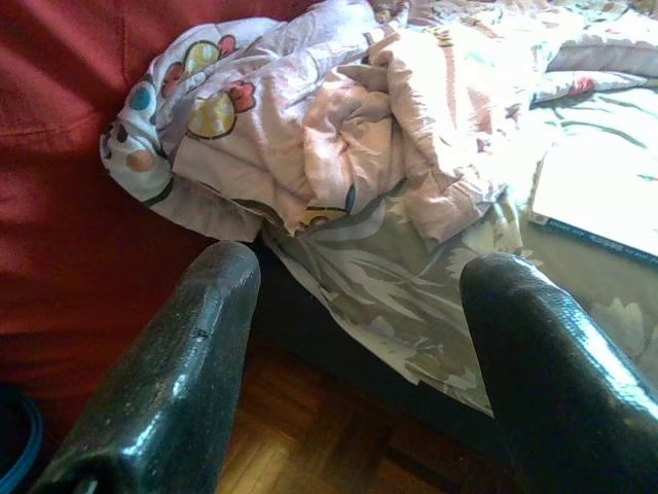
Input: What's the camera depth reading for point (98, 145)?
Output: 46.5 cm.
Input: Depth to point (455, 402), please.
Output: 59.4 cm.
Input: Estimate how far from the lens point (55, 203) is.
Output: 45.0 cm.
Input: Length of the straight line joining point (98, 145) and point (258, 147)?
Output: 18.2 cm.
Input: Of the two, point (497, 113) and point (569, 115), which one is farther back?
Output: Point (569, 115).
Input: Give me the range from the camera to point (258, 147).
Output: 45.5 cm.
Input: How far away from the viewer does point (589, 302) sit?
Output: 40.4 cm.
